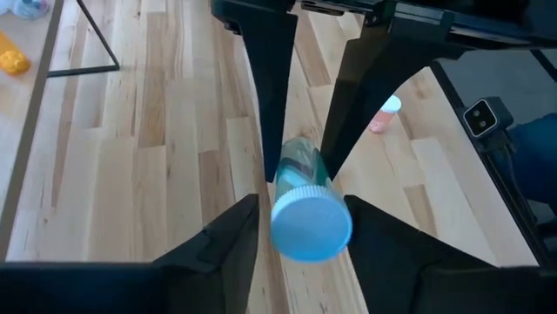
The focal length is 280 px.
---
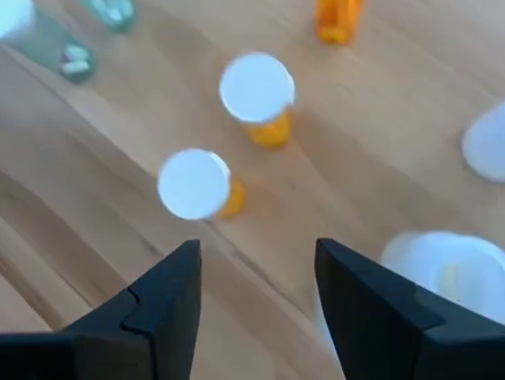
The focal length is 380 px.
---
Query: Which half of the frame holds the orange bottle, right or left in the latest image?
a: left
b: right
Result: b
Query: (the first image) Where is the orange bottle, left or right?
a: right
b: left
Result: b
